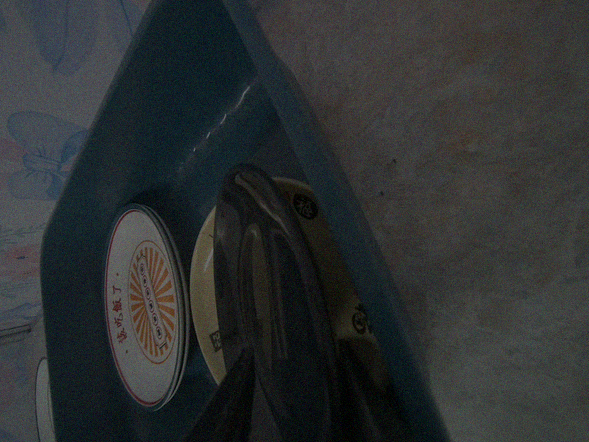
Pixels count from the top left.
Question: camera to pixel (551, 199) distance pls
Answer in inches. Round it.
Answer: approximately 4 inches

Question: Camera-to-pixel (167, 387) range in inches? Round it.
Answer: approximately 9 inches

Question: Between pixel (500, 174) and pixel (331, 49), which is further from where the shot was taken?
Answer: pixel (331, 49)

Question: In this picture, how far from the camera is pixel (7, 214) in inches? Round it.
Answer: approximately 13 inches

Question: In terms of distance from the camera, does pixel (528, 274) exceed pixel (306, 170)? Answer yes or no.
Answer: yes

